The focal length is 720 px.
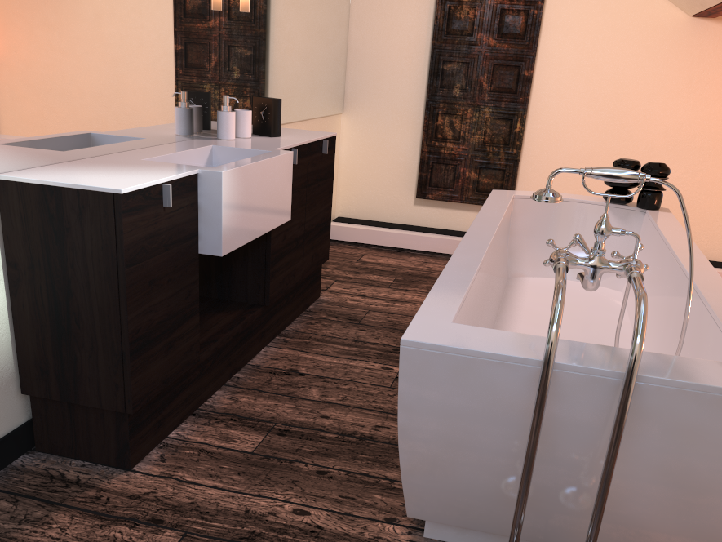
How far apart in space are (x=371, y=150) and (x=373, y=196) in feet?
1.02

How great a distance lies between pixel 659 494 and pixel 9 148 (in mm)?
1826

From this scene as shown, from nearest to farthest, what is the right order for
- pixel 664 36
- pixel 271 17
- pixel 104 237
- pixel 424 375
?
pixel 424 375
pixel 104 237
pixel 271 17
pixel 664 36

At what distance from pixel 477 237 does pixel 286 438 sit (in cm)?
93

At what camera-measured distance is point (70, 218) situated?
6.23 feet

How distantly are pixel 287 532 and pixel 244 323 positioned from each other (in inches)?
42.2

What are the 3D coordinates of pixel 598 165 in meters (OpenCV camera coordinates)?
(1.51, -0.67, 4.58)

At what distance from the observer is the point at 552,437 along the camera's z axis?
1.53 metres

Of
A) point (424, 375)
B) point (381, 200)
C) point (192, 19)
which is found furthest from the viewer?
point (381, 200)

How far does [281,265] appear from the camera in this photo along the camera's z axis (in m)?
3.07

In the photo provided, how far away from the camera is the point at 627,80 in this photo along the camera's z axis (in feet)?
14.5

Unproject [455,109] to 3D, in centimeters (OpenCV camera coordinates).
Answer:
(61, -103, 466)

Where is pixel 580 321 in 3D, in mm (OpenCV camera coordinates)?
(856, 196, 2793)

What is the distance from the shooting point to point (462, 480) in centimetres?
169

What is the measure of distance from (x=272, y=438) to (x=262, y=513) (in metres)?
0.40

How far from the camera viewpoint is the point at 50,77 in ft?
6.82

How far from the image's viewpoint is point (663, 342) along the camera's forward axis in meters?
2.28

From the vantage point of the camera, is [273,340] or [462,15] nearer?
[273,340]

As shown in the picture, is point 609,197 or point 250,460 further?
point 250,460

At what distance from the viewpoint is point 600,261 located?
1.61 m

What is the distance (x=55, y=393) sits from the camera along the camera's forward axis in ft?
6.91

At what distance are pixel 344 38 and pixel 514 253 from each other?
2.11 meters

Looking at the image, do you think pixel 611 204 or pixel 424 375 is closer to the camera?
pixel 424 375
